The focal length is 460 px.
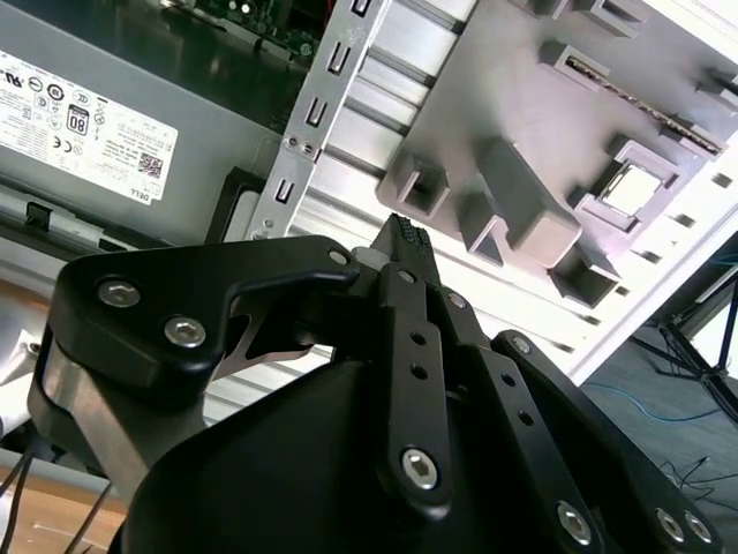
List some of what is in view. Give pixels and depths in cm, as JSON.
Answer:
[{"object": "cpu", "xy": [631, 189], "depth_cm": 35.2}]

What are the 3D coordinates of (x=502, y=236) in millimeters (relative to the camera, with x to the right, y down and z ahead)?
(115, -33, 392)

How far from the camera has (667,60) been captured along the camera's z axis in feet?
1.03

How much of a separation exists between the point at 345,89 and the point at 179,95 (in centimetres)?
7.4

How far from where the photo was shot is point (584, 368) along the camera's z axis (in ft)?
1.57

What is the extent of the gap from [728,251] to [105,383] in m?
1.65

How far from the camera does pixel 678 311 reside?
1310 millimetres

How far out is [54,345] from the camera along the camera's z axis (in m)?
0.08

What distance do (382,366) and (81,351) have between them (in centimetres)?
5.0

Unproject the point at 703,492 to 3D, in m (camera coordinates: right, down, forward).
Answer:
(1.470, 0.954, 1.976)

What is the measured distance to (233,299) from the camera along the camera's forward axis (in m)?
0.09

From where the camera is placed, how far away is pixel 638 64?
31.7cm

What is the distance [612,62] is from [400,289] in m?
0.30

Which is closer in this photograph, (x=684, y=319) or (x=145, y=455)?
(x=145, y=455)

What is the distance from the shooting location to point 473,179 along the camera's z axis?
366 mm

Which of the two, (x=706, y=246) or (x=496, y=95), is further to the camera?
(x=706, y=246)

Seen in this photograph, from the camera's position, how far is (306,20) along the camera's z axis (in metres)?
0.30

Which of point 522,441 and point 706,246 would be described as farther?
point 706,246
